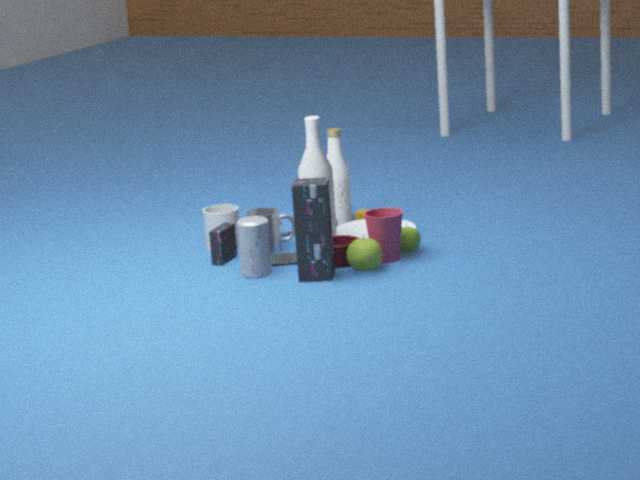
In this photo, of the cup near (385, 231) and the spot at (379, 361), the more distant one is the cup near (385, 231).
A straight line from the box near (313, 229) to the bottle near (339, 177) would be 0.42 m long.
The range from the camera to the spot at (336, 182) is 3.47 m.
The distance between the lens and the bottle near (339, 177) is 3.47 m.
In camera coordinates, the box near (313, 229) has a depth of 3.06 m.
The segment joining the spot at (161, 38) and the spot at (365, 198) has a length of 3.50 m.
The depth of the spot at (416, 406) is 2.40 m.
Seen from the camera, of the spot at (328, 207) and the spot at (161, 38) the further one is the spot at (161, 38).
